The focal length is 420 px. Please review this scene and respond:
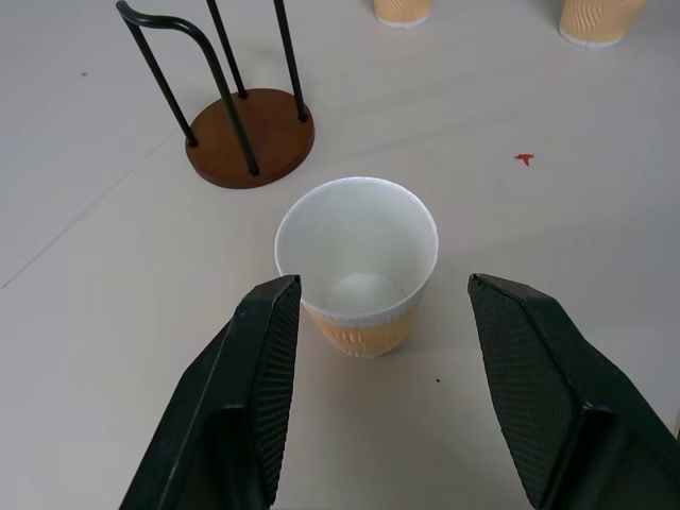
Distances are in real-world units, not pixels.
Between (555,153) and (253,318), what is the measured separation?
0.303 m

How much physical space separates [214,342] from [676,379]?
26.2cm

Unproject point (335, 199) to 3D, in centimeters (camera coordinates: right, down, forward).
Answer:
(-0.3, -2.9, 21.0)

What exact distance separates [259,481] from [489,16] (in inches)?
17.91

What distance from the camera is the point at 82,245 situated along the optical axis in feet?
1.033

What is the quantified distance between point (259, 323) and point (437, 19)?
425mm

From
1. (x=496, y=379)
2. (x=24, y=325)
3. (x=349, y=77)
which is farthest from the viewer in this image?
(x=349, y=77)

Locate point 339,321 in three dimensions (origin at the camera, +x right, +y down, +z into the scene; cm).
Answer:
(0.0, 2.9, 18.5)

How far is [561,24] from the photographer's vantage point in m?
0.373

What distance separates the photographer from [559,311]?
2.87 inches

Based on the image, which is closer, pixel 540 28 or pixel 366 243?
pixel 366 243

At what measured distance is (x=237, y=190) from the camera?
12.86 inches

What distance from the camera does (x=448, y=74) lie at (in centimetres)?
36.3

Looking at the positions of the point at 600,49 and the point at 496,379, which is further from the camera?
the point at 600,49

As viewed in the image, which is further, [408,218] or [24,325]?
[24,325]

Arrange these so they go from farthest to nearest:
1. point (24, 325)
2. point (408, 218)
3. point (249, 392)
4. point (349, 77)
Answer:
point (349, 77), point (24, 325), point (408, 218), point (249, 392)

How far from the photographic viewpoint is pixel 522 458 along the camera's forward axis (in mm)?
75

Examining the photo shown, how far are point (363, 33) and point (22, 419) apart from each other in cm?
41.5

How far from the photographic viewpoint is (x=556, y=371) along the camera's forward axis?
0.211 feet

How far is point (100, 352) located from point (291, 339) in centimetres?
23.7

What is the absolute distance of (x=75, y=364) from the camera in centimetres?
26.7

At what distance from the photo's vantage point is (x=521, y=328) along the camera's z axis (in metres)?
0.076

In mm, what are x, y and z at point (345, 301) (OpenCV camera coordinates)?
(3, 27, 251)
